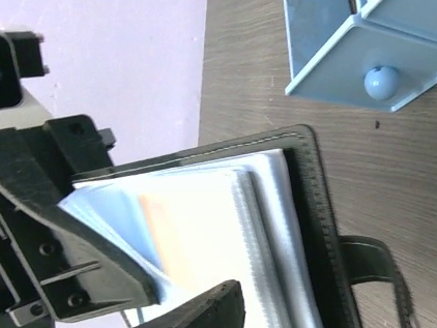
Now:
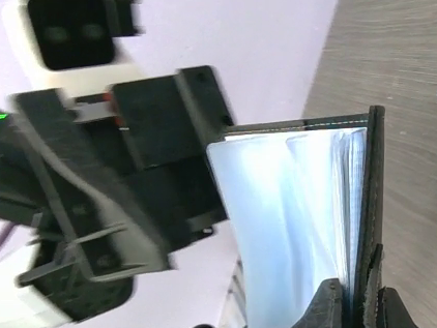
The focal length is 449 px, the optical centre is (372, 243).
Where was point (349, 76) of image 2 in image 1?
[231, 83]
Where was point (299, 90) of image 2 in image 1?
[191, 106]
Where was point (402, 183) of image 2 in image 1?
hidden
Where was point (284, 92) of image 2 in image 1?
[178, 111]
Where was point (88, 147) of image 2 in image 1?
moved
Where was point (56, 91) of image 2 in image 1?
moved
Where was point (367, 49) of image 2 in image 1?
[241, 52]
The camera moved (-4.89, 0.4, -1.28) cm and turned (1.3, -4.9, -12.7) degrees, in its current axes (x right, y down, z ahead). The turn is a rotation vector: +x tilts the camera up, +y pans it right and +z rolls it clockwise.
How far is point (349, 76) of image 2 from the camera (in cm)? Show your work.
Same point in image 1: (231, 83)
Lens distortion: small
Without the rotation = (231, 83) rotated by (-1.3, 4.9, 12.7) degrees = (309, 75)
Shift in x = 309 − 349 = -40 px
Pixels from centre = 309 − 372 = -63 px
Depth = (focal length × move right − pixels from centre × move ahead) / shift = (449 × (-4.89) − (-63) × (-1.28)) / (-40) = (-2195.61 − 80.64) / (-40) = -2276.25 / (-40) = 56.9 cm
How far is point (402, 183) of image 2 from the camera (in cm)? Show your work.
Same point in image 1: hidden, so can't triangulate
Depth ≈ 42.1 cm
